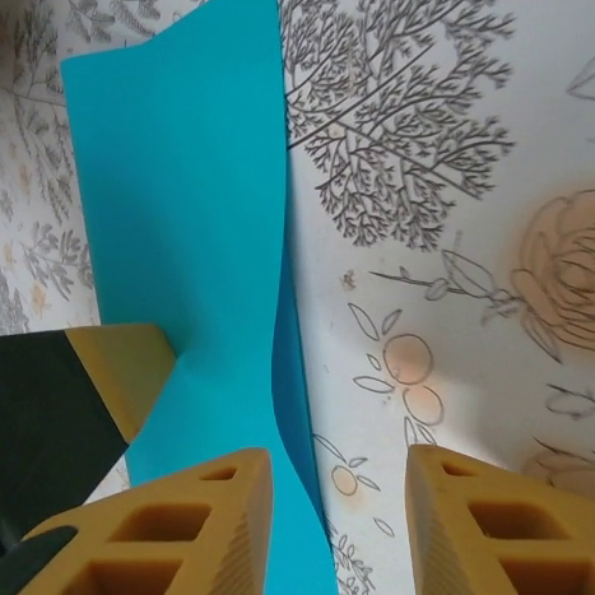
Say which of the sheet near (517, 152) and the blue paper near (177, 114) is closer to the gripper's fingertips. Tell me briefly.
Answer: My pick is the sheet.
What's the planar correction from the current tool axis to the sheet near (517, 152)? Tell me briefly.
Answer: The gripper should go 29 mm right and 56 mm up.
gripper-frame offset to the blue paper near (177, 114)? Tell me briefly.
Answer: Shift 46 mm left, 53 mm up and 83 mm forward.
